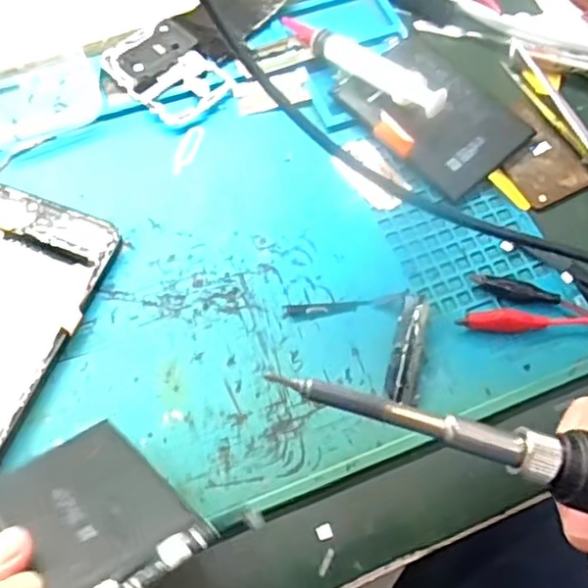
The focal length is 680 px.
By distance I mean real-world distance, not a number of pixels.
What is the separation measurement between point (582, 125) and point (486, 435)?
9.36 inches

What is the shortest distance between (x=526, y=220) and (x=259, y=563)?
197 mm

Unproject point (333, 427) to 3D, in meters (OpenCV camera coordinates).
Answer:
(0.016, 0.055, 0.283)

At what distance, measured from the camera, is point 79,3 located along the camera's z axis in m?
0.389

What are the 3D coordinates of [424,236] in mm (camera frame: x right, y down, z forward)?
(62, -28, 325)

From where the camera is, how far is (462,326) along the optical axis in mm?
303

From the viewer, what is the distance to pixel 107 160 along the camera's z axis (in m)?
0.334

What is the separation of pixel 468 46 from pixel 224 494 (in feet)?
0.885

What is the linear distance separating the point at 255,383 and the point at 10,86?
203 mm

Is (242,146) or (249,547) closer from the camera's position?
(249,547)

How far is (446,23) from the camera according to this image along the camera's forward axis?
1.268 ft

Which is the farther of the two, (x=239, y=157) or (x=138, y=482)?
(x=239, y=157)

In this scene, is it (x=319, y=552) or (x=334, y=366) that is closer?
(x=319, y=552)

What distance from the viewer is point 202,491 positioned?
0.890ft

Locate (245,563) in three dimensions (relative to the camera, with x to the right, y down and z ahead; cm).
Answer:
(-1.9, 10.2, 26.3)

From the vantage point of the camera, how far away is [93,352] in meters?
0.293

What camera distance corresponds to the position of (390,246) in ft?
1.059

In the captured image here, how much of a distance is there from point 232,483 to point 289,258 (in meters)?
0.104

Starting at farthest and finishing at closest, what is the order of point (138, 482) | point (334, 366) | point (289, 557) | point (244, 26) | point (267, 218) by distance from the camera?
point (244, 26) > point (267, 218) > point (334, 366) > point (289, 557) > point (138, 482)

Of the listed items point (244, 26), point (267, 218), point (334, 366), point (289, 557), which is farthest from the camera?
point (244, 26)

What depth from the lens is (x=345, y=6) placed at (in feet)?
1.261

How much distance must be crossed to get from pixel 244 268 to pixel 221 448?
0.271ft

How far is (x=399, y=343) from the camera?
0.964 ft
